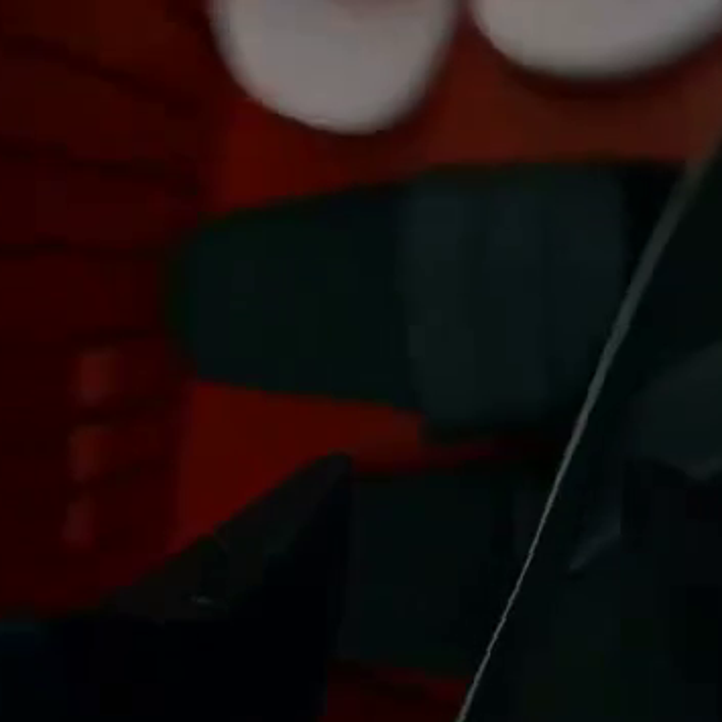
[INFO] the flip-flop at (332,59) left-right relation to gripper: Left
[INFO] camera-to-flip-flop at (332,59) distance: 241 mm
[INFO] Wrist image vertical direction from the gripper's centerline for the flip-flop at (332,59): Up
